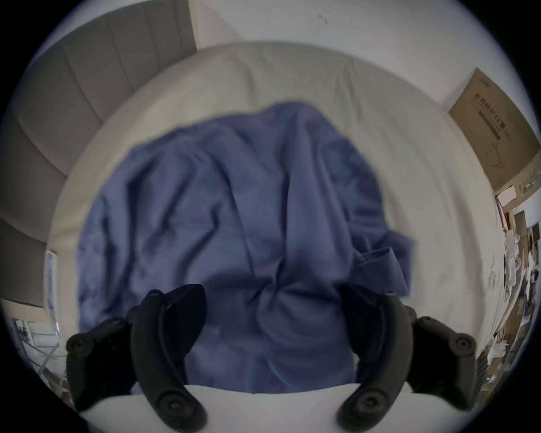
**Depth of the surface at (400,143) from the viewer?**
0.111 metres

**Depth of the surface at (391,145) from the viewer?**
0.109 metres

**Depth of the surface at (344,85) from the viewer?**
0.134 metres

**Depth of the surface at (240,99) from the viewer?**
0.119 metres

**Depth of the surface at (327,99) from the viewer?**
0.121 metres

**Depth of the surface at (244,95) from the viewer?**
0.120 metres

